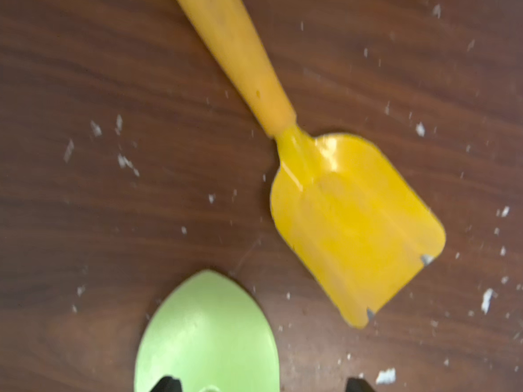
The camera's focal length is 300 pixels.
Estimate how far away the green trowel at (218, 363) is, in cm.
15.4
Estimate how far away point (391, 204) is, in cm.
16.8
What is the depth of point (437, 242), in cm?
16.5
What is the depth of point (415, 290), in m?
0.188
